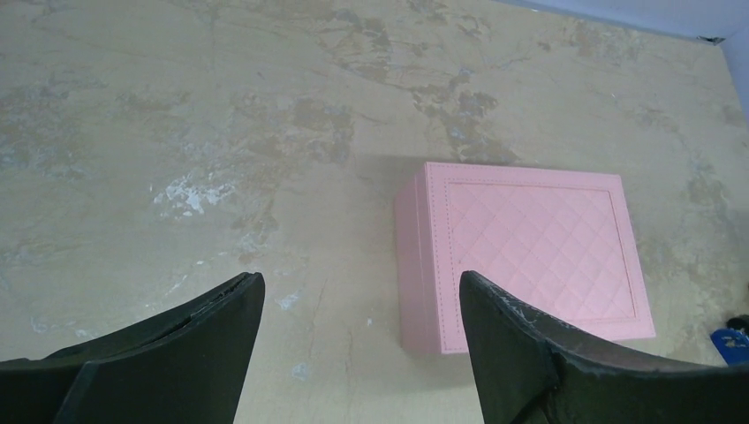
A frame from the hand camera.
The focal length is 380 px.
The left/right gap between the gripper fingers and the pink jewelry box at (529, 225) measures 5.9 inches to the right.
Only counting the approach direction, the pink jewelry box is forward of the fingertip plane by 6.1 inches.
